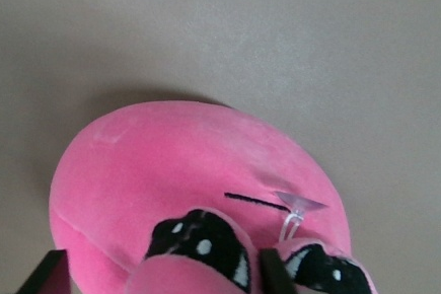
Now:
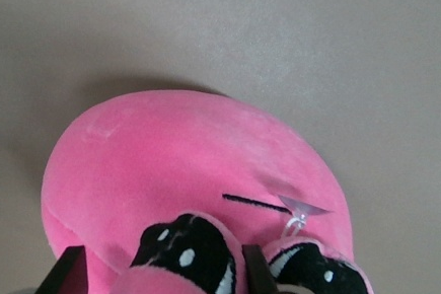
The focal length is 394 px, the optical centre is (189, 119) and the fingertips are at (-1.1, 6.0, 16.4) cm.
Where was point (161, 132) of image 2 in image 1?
[166, 136]
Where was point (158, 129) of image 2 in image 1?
[163, 134]
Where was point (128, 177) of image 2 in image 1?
[134, 179]
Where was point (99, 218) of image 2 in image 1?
[107, 218]
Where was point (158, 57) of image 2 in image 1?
[161, 70]
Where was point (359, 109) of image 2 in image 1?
[355, 121]
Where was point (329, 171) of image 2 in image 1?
[326, 176]
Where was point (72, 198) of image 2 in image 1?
[80, 201]
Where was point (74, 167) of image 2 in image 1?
[82, 172]
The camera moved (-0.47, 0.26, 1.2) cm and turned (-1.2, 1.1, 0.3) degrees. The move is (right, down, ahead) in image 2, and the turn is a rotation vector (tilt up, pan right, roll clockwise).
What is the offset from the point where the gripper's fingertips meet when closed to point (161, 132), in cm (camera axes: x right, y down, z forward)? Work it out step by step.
Same point in image 1: (166, 136)
Lens distortion: small
Corrected for the turn = (166, 136) rotated by (1.2, -1.1, -0.3) degrees = (158, 128)
Parallax in y = 128 - 132 = -4 px, too small to triangulate
Depth by eye: about 22.7 cm
Right of the camera = (x - centre x) * depth / focal length = (161 - 189) * 22.7 / 394 = -1.6 cm
Down from the camera = (y - centre y) * depth / focal length = (132 - 119) * 22.7 / 394 = 0.7 cm
From the fingertips = (right, down, depth) - fingertips = (-1.6, 0.7, 22.7) - (-1.1, 6.0, 16.4) = (-0.5, -5.3, 6.3) cm
Is that point where the fingertips would close? no
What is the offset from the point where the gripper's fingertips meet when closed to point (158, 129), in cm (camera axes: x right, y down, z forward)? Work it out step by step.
Same point in image 1: (163, 134)
Lens distortion: small
Corrected for the turn = (163, 134) rotated by (1.2, -1.1, -0.3) degrees = (155, 126)
Parallax in x = 155 - 158 = -3 px, too small to triangulate
Depth by eye: about 22.9 cm
Right of the camera = (x - centre x) * depth / focal length = (158 - 189) * 22.9 / 394 = -1.8 cm
Down from the camera = (y - centre y) * depth / focal length = (129 - 119) * 22.9 / 394 = 0.6 cm
From the fingertips = (right, down, depth) - fingertips = (-1.8, 0.6, 22.9) - (-1.1, 6.0, 16.4) = (-0.7, -5.4, 6.5) cm
Is that point where the fingertips would close? no
